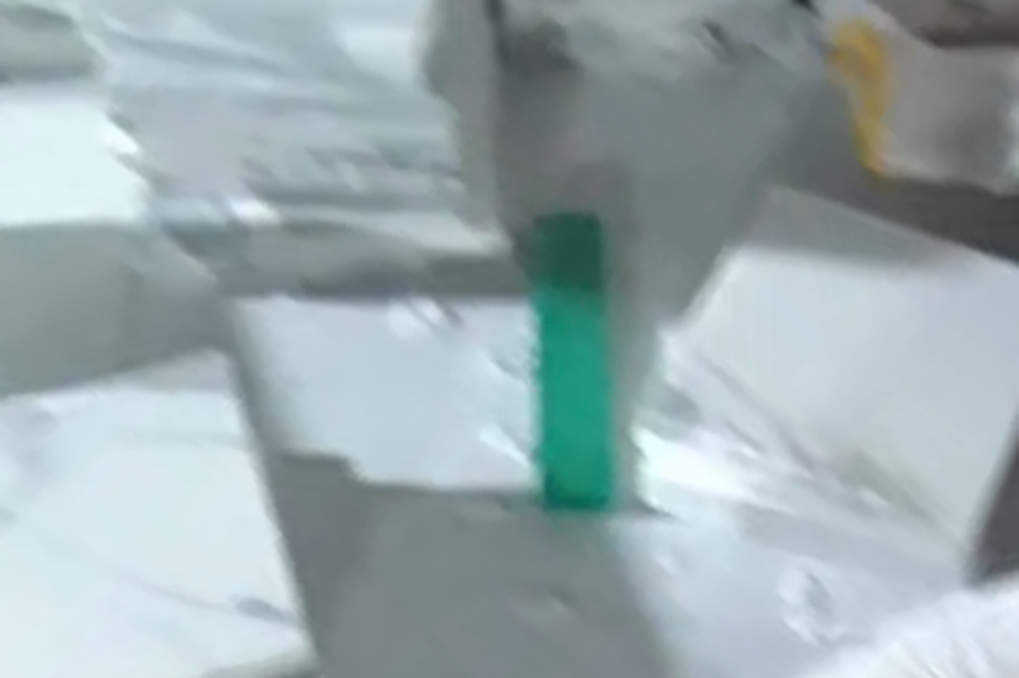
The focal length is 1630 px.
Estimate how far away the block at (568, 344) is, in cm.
52.6
